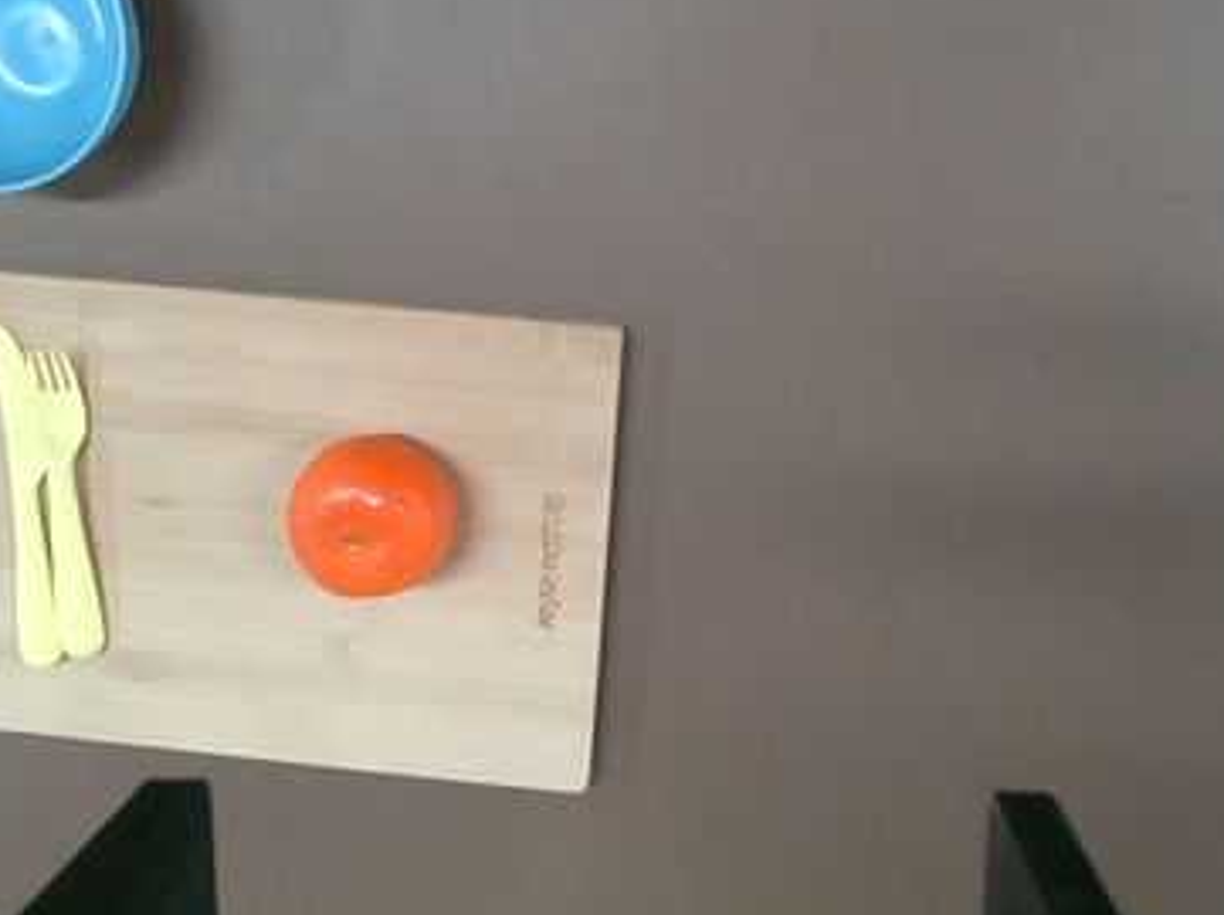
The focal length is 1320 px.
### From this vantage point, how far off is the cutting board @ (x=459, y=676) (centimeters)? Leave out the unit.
65.6

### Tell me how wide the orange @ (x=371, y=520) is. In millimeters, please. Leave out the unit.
75

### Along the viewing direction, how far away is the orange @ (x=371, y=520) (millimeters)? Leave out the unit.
583

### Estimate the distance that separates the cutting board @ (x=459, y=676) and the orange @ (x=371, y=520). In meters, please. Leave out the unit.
0.116

